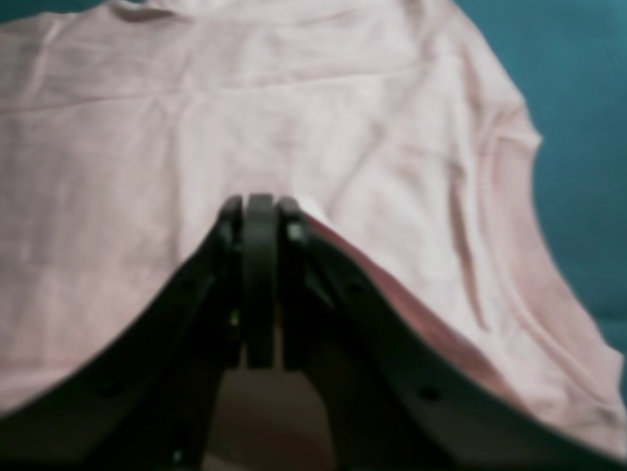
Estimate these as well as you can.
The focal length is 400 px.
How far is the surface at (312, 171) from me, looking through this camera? 253mm
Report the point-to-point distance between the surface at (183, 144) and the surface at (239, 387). 168mm
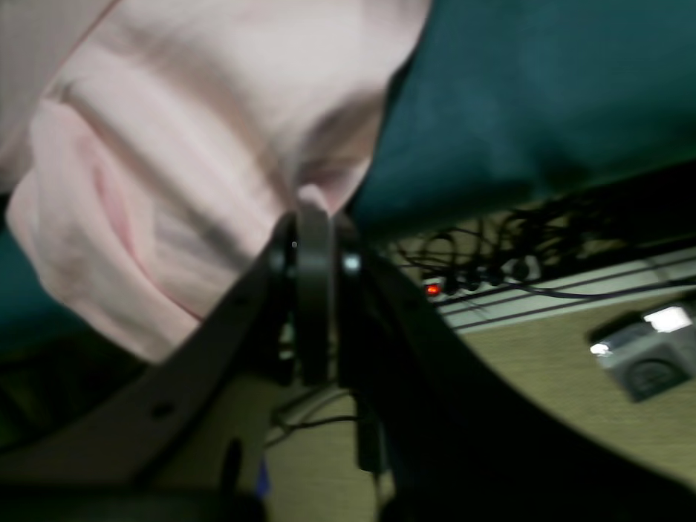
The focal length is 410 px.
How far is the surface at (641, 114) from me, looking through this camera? 93mm
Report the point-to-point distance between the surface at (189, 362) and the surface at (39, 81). 187mm
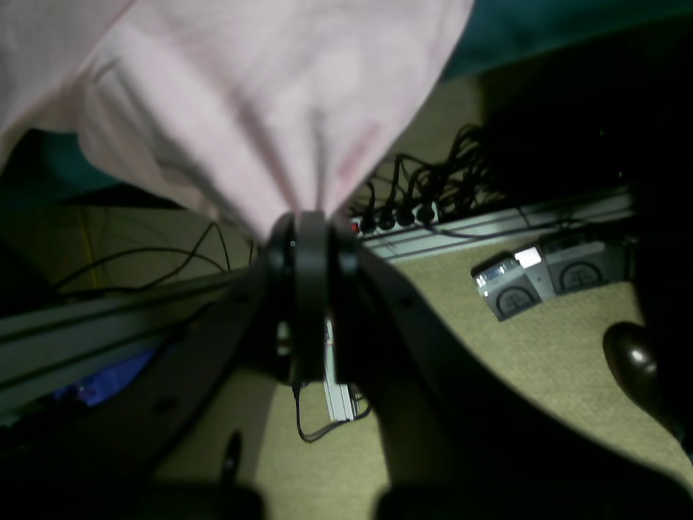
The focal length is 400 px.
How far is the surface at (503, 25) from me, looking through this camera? 161mm
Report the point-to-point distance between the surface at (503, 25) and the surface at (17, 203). 313mm
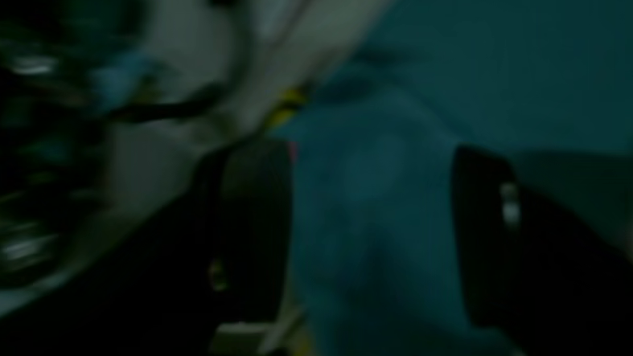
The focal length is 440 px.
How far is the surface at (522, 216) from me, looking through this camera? 76mm
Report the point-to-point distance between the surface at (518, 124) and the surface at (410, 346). 141mm
